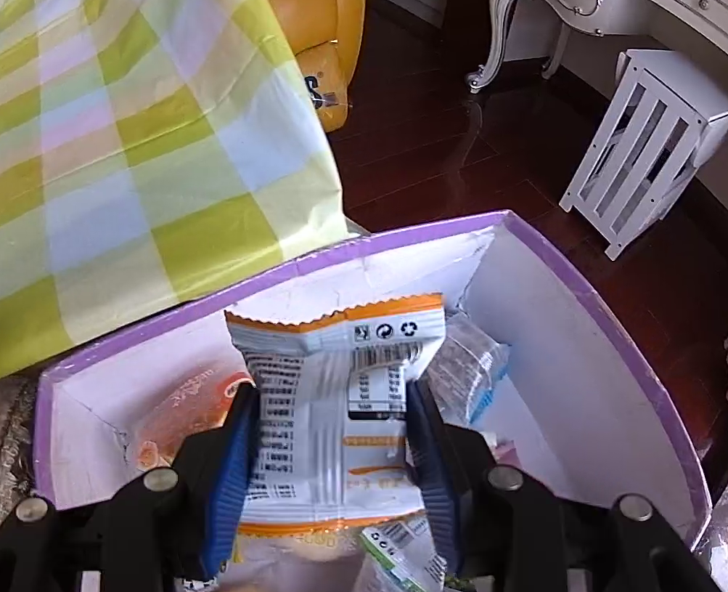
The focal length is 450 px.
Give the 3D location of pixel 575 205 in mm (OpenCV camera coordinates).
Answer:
(573, -237, 1092)

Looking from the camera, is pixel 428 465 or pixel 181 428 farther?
pixel 181 428

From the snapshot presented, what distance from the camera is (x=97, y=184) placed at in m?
0.22

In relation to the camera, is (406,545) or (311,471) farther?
(406,545)

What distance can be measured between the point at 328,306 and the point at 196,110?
0.15 metres

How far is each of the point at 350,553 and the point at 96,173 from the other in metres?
0.27

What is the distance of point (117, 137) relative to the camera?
0.797 ft

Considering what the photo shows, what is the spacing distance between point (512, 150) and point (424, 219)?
45.4 centimetres

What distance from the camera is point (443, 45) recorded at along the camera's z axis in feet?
5.01

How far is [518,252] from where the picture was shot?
0.28 meters

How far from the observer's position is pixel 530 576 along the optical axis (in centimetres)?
5.3

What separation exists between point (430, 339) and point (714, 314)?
1.36 meters

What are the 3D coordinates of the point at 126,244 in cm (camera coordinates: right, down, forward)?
(-11.9, -2.6, 20.1)

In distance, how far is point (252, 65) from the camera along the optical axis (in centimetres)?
23.3

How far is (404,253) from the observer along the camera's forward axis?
0.879 ft

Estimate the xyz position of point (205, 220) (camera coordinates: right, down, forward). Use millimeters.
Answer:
(-80, -38, 214)

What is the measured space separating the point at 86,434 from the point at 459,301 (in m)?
0.29

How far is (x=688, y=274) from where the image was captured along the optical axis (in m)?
1.09

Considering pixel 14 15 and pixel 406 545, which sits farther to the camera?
pixel 14 15

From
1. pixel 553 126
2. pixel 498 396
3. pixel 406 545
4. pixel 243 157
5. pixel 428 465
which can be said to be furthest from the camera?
pixel 553 126

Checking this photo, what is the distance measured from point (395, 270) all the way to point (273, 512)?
19.9 cm

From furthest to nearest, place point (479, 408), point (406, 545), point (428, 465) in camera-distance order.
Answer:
point (479, 408) → point (406, 545) → point (428, 465)

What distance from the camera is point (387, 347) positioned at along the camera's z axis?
4.54 inches
